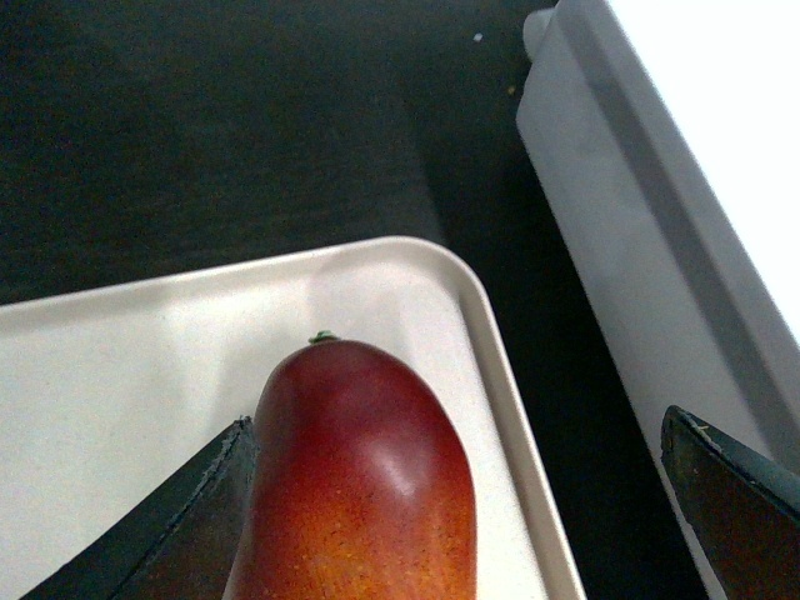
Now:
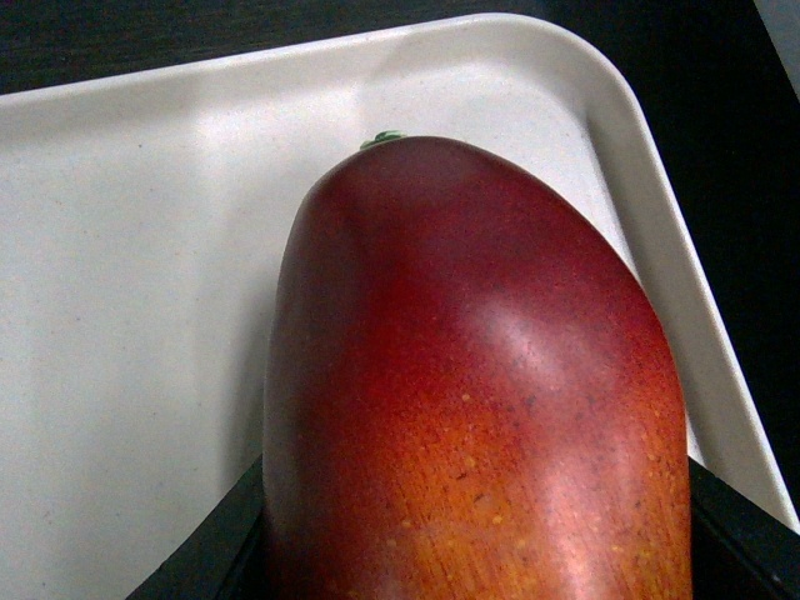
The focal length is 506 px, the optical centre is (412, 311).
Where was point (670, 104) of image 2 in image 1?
[520, 290]
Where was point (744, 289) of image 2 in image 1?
[565, 418]
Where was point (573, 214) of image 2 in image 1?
[400, 383]
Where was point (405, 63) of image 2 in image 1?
[341, 264]
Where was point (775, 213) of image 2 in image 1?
[589, 365]
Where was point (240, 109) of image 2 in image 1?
[232, 291]
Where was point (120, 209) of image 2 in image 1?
[147, 356]
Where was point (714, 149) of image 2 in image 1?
[548, 320]
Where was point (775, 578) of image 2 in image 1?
on the gripper
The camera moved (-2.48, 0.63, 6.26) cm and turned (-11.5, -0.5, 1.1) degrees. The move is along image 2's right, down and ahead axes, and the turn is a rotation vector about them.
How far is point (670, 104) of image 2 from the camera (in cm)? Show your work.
Match in image 1: (520, 290)
Lens distortion: small
Without the rotation = (520, 290) rotated by (11.5, 0.5, -1.1) degrees = (526, 184)
Disparity in x = 526 - 670 = -144 px
Pixels from centre = 526 - 412 = 114 px
Depth = (focal length * move right - pixels from centre * move ahead) / disparity = (506 * (-2.48) - 114 * 6.26) / (-144) = (-1254.88 - 713.64) / (-144) = -1968.52 / (-144) = 13.7 cm
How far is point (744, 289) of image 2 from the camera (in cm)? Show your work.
Match in image 1: (565, 418)
Lens distortion: small
Without the rotation = (565, 418) rotated by (11.5, 0.5, -1.1) degrees = (568, 312)
Disparity in x = 568 - 744 = -176 px
Pixels from centre = 568 - 412 = 156 px
Depth = (focal length * move right - pixels from centre * move ahead) / disparity = (506 * (-2.48) - 156 * 6.26) / (-176) = (-1254.88 - 976.56) / (-176) = -2231.44 / (-176) = 12.7 cm
